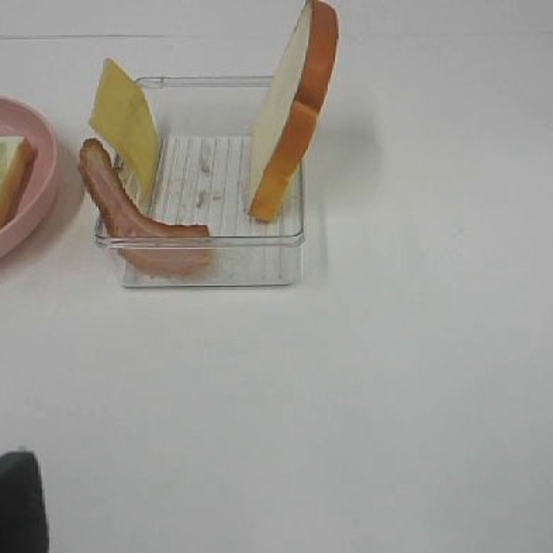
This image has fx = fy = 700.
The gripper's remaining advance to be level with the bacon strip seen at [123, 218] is 347 mm.
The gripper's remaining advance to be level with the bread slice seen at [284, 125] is 362 mm.
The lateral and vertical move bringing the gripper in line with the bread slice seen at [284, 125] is 6 mm to the left and 23 mm up.
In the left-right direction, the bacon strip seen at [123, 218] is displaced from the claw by 110 mm to the left.
